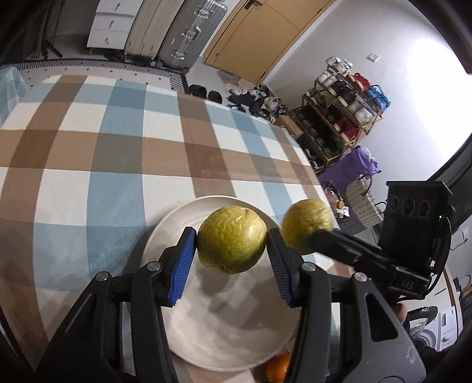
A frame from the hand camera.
- I want the one farther from the camera, the shoe rack or the yellow-green fruit. Answer in a sentence.
- The shoe rack is farther.
- How about the yellow-green fruit, does it exceed 3 in across? Reply YES or NO.
- NO
- Where along the depth axis is the cream plate, counting from the camera in inches? Answer in a sentence.
- The depth is 6.6 in.
